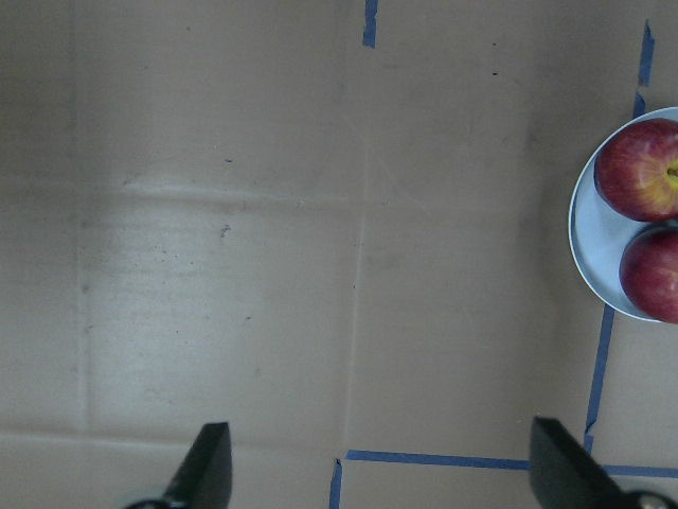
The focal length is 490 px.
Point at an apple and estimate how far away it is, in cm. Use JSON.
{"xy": [637, 163], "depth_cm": 35.7}
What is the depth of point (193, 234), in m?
0.430
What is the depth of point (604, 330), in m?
0.444
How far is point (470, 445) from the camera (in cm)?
46.2
